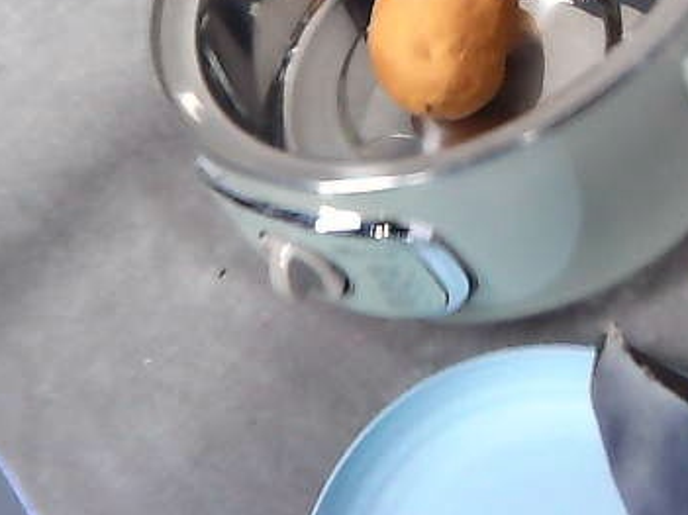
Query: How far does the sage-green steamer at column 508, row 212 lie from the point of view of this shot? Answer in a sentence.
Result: Seen from the camera, the sage-green steamer at column 508, row 212 lies at a depth of 30.1 centimeters.
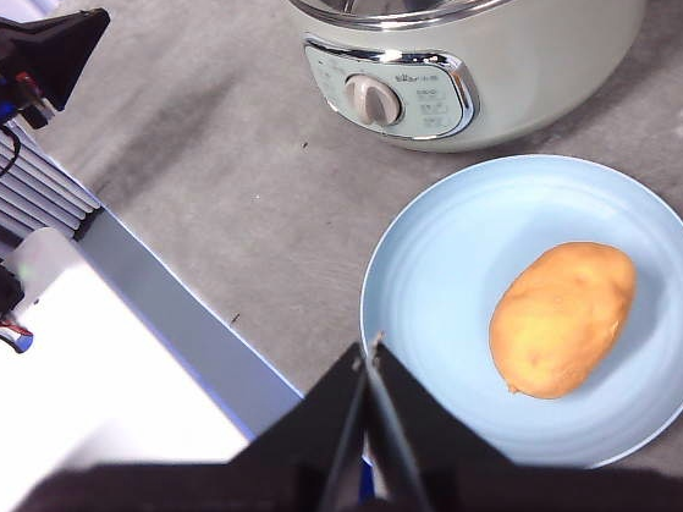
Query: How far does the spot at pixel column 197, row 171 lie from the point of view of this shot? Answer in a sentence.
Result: Seen from the camera, the spot at pixel column 197, row 171 lies at a depth of 50.1 centimeters.
